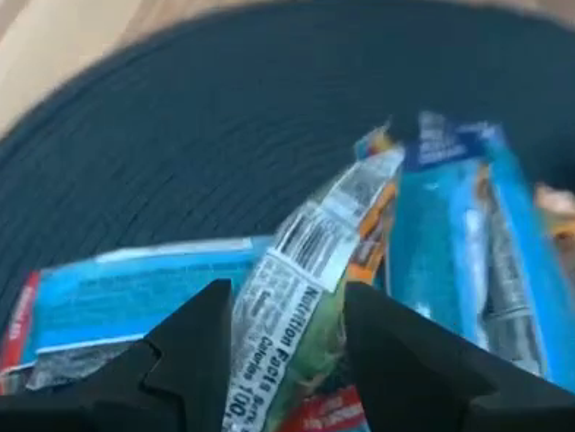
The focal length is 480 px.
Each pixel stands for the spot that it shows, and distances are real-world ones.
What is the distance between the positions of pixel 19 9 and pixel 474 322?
0.702 ft

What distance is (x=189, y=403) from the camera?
0.061m

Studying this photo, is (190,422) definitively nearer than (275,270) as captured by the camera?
Yes

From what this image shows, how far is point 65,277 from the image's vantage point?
127 mm

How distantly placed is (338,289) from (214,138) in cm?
8.4

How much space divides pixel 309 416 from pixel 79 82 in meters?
0.147

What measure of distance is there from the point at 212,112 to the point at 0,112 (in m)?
0.081

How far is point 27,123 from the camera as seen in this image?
16.8 centimetres

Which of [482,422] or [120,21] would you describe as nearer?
[482,422]

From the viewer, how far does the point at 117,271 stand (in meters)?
0.129

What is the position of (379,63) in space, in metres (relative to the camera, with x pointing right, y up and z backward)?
(0.040, 0.066, -0.211)

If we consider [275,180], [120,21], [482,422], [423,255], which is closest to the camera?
[482,422]

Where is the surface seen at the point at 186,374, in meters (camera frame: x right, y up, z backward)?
(-0.014, -0.021, -0.063)

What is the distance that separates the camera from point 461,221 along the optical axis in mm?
148

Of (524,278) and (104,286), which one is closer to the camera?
(104,286)

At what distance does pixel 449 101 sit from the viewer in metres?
0.208

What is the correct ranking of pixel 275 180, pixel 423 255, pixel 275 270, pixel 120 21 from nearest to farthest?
pixel 275 270, pixel 423 255, pixel 275 180, pixel 120 21

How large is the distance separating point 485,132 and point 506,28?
90mm

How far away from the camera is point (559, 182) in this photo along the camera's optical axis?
19.9cm

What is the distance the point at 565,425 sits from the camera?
0.149 ft

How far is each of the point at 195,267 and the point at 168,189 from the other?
4.5cm

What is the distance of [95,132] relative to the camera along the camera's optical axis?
0.562ft

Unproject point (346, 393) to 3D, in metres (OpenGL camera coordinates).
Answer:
(0.016, -0.049, -0.133)
